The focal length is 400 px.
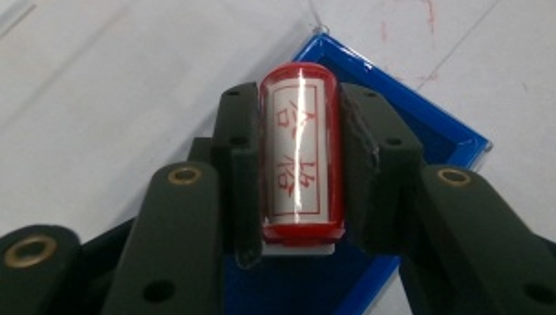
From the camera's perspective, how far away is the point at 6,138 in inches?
7.33

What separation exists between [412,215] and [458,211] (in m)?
0.01

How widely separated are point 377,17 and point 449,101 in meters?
0.05

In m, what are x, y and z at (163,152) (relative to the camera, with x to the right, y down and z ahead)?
(-0.052, -0.002, 0.179)

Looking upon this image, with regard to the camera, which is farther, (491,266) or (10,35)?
(10,35)

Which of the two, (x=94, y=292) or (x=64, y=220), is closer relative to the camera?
(x=94, y=292)

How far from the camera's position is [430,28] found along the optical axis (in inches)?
7.35

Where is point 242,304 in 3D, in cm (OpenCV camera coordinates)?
(-1.3, 5.5, 14.7)

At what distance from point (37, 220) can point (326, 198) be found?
0.14 meters

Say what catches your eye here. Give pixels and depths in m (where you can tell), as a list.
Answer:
- clear lid (110, 46)
- blue tray (441, 132): 0.157 m

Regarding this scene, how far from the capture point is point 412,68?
0.18 metres

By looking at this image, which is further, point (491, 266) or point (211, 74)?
point (211, 74)

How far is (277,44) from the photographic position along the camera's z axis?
0.19 metres

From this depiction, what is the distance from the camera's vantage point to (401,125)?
91 mm

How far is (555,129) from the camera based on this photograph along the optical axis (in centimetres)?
16.9

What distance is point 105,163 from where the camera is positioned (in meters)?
0.18

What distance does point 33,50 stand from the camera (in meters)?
0.20

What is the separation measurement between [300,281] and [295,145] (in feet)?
0.22
